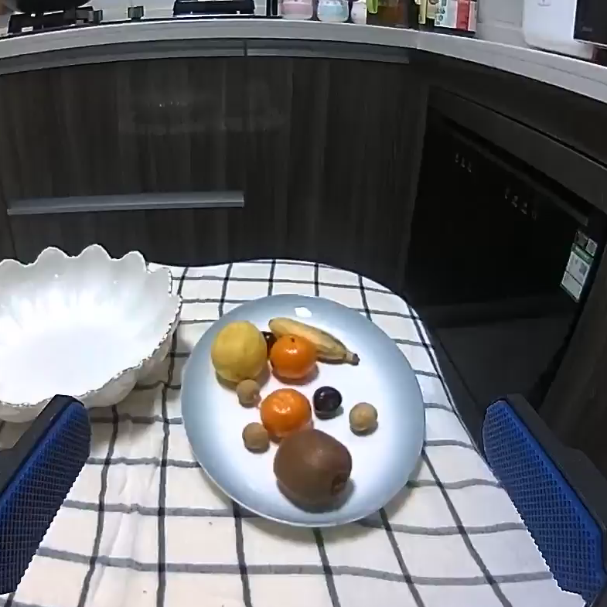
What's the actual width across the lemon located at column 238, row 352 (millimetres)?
55
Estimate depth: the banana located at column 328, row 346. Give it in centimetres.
50.1
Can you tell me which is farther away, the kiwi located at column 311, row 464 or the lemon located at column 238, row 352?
lemon
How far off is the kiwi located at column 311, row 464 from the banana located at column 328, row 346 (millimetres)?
178
